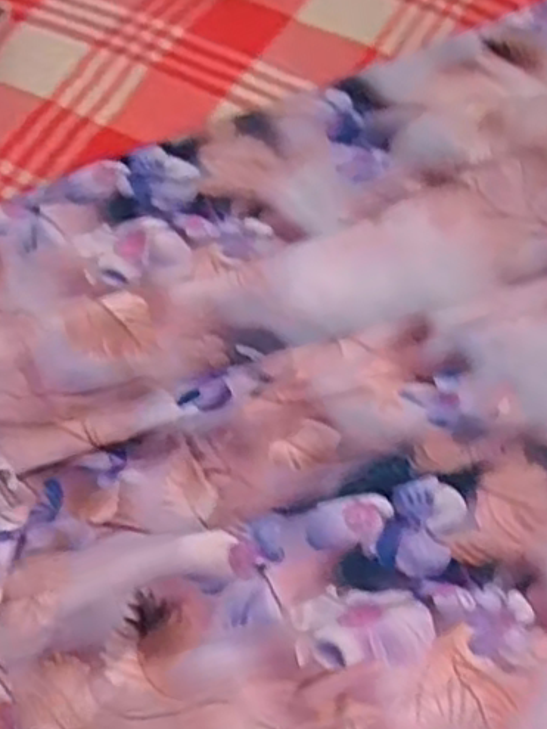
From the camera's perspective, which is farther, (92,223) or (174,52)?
(174,52)

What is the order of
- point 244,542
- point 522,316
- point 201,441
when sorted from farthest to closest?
1. point 522,316
2. point 201,441
3. point 244,542

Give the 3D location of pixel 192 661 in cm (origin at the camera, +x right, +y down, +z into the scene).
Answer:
(-3.3, 12.1, 36.6)

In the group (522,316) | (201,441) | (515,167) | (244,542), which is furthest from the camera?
(515,167)

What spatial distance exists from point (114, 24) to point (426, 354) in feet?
1.027

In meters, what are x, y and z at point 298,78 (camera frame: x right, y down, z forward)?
(0.015, -0.175, 0.602)

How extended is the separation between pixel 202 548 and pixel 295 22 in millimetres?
395

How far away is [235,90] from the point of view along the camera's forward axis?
589 mm

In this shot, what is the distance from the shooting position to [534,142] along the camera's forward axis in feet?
1.869

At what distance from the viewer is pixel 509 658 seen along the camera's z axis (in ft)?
1.260

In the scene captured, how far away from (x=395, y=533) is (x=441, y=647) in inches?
2.16

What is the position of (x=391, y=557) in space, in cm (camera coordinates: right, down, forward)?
(5.3, 8.6, 40.9)

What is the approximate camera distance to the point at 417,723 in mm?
360

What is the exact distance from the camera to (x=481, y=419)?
0.451 meters

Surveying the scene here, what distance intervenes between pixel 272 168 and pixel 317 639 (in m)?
0.287

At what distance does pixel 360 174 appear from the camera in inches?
21.81

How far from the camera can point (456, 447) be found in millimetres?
440

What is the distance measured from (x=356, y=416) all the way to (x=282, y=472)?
5.0 cm

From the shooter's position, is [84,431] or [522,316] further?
[522,316]

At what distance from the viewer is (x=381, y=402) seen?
460 millimetres

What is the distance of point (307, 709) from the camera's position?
36.8cm

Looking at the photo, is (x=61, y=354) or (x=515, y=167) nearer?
(x=61, y=354)

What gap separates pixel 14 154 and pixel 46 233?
0.239 feet
